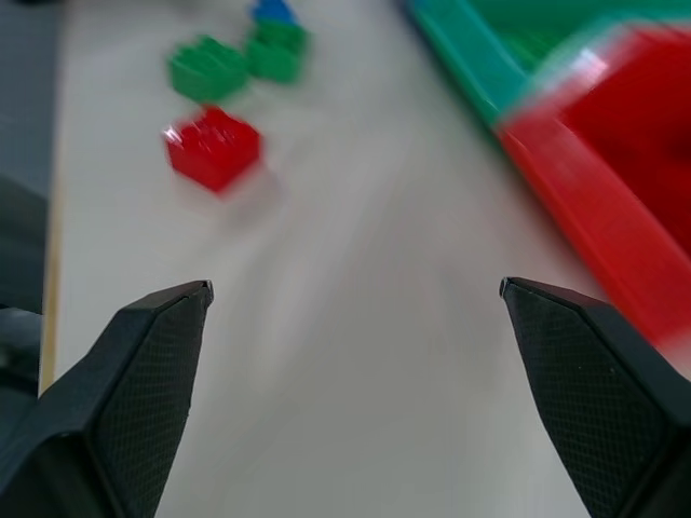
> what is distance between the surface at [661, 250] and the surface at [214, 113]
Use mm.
192
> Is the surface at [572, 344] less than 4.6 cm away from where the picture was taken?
no
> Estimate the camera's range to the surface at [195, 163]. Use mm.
187
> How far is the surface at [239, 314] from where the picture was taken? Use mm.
163
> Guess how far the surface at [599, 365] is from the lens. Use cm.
6.7
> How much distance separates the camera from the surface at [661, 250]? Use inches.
6.1
